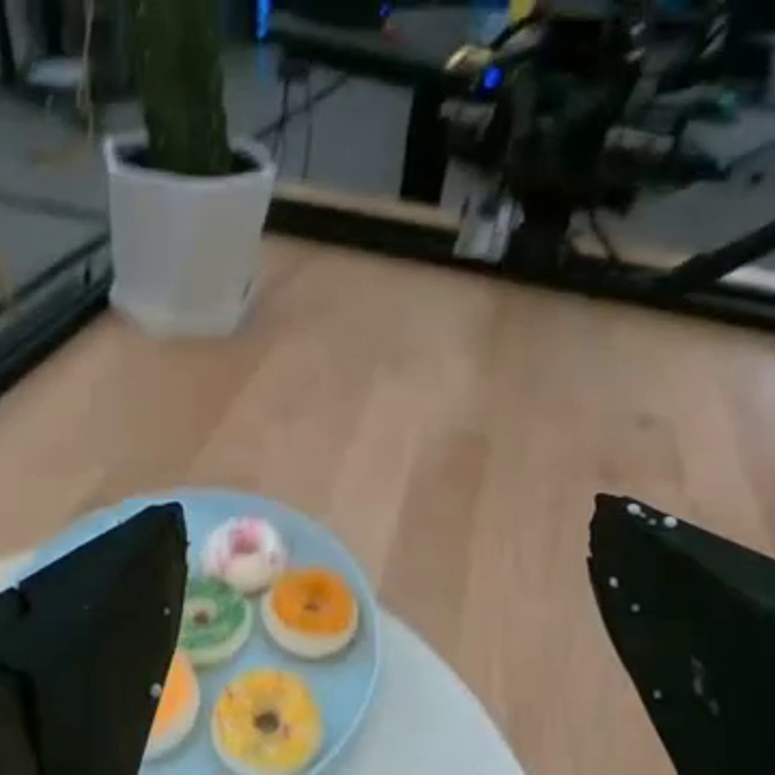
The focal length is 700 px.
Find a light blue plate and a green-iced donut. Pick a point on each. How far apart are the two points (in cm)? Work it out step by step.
Light blue plate: pixel (343, 677), depth ≈ 33.8 cm
Green-iced donut: pixel (218, 614), depth ≈ 34.9 cm
Difference across the image ≈ 6.8 cm
Depth difference = 34.9 - 33.8 = 1.1 cm
Total distance = √(difference across the image² + depth difference²) = √(6.8² + 1.1²) = 6.9 cm
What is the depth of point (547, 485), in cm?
47.6
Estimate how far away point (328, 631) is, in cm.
34.3
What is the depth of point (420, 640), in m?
0.37
